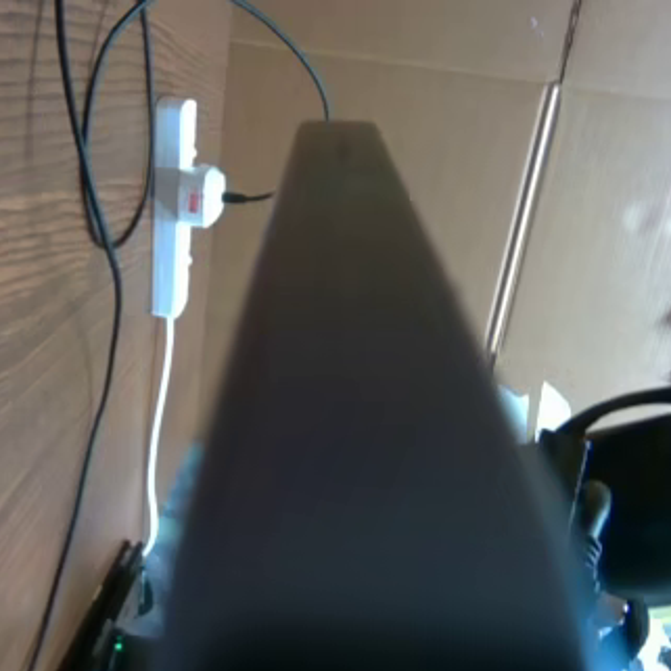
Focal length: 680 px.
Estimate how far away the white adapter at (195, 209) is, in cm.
61.7
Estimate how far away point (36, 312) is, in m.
0.39
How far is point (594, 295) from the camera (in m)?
0.97
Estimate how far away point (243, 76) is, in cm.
91.8
